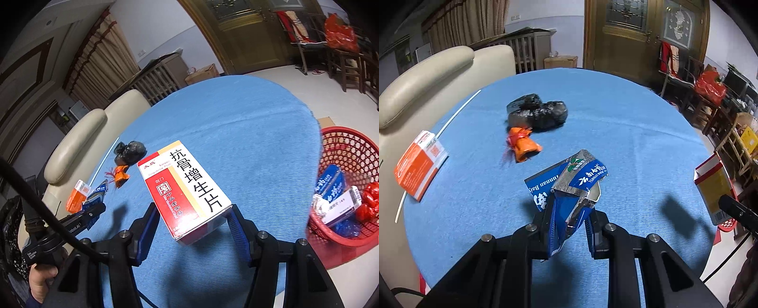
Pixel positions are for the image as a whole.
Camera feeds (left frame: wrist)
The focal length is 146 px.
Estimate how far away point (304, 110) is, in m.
0.201
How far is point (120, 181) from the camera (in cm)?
38.2
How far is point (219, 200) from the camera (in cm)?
9.8
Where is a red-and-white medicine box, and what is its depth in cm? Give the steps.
Position in the image: (182, 187)
Edge pixels: (157, 208), (209, 175)
Size in pixels = sqrt((209 - 157)^2 + (208 - 175)^2) = 62 px
Physical size ≈ 4.6 cm
Depth = focal length * physical size / size in pixels = 146 * 4.6 / 62 = 10.8 cm
